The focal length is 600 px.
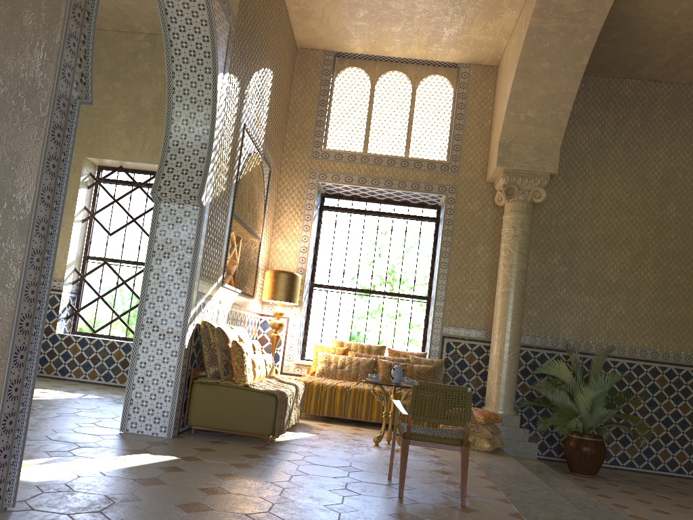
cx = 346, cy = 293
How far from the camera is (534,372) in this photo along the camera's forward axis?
11.6m

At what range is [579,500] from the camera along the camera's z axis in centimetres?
798

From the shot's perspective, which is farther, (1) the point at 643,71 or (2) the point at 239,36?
(1) the point at 643,71

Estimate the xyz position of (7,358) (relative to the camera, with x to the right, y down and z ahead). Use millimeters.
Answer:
(-2361, 453, 4177)

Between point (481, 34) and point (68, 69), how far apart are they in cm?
960

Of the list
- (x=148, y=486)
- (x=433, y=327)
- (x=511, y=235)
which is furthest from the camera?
(x=433, y=327)

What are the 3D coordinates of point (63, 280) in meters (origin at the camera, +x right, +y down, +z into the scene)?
(-6.24, -0.28, 13.24)

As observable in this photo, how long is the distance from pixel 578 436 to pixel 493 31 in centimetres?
797

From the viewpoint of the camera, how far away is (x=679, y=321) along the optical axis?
12.5 m

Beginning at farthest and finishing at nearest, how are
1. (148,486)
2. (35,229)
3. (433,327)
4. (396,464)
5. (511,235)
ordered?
(433,327) → (511,235) → (396,464) → (148,486) → (35,229)

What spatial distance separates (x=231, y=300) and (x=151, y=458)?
13.2ft

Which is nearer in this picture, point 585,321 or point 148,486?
point 148,486

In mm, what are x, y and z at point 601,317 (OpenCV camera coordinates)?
(5377, 513, 12611)

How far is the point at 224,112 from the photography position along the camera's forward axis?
8.56 metres

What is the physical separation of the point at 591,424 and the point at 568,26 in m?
7.12

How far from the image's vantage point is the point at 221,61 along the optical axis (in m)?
8.18

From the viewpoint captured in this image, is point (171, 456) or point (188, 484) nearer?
point (188, 484)

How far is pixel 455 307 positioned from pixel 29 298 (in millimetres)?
9620

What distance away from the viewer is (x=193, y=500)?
5185mm

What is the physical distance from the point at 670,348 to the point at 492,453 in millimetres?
5245

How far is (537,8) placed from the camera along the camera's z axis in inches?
393

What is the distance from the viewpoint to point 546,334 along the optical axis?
12.6 meters

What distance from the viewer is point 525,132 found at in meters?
11.8
